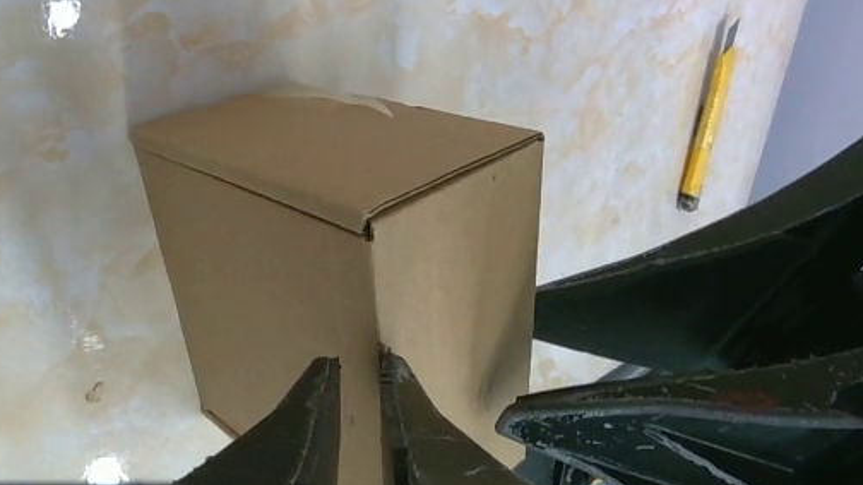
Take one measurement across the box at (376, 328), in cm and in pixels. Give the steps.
Physical span ≈ 11.4 cm
Edges: (179, 316), (531, 339)
Apparent span = √((531 - 179)² + (339 - 316)²) = 353 px
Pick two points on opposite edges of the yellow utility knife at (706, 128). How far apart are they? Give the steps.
Physical span ≈ 14.3 cm
Edges: (685, 210), (734, 23)
Apparent span = √((734 - 685)² + (210 - 23)²) = 193 px
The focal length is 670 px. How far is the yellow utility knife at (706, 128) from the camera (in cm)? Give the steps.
Depth = focal length × physical span / apparent span = 670 × 14.3 / 193 = 49.6 cm
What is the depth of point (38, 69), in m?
0.172
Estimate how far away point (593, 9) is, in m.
0.355
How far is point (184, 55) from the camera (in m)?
0.199
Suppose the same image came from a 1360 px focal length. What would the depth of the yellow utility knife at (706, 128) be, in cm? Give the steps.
Depth = focal length × physical span / apparent span = 1360 × 14.3 / 193 = 100.8 cm
